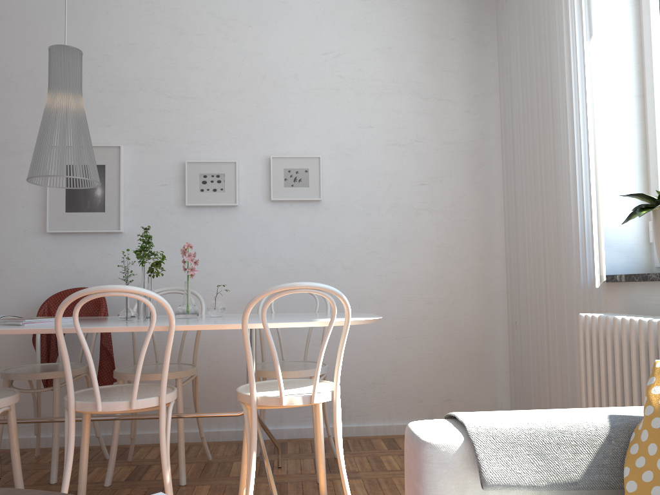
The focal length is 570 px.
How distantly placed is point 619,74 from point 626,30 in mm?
208

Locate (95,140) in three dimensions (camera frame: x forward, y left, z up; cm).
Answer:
(346, 142, 71)

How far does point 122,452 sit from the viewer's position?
10.5 ft

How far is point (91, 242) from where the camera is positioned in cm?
343

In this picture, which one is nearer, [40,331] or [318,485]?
[40,331]

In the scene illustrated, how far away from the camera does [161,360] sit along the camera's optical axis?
3.42 meters

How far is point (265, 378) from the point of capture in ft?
9.85

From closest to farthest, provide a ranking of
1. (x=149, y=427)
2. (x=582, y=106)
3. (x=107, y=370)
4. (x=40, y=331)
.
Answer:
(x=40, y=331)
(x=582, y=106)
(x=107, y=370)
(x=149, y=427)

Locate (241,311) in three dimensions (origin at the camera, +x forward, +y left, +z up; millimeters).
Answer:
(3470, 538, -329)

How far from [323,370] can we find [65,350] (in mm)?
1203

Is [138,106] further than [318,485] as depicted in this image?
Yes

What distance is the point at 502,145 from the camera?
343cm

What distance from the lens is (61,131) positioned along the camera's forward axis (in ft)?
8.41

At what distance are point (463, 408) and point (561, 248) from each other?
4.26 feet

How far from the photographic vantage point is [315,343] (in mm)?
3494

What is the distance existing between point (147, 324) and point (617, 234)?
79.8 inches

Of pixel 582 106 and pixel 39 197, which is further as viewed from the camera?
pixel 39 197

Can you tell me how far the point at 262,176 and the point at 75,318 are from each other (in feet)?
5.94

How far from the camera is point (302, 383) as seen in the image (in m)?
2.32

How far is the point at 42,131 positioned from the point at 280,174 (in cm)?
142

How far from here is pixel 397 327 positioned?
3.54 metres

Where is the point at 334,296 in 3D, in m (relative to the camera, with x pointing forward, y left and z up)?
(3.52, -0.03, -0.24)

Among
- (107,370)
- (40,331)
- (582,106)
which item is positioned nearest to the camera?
(40,331)
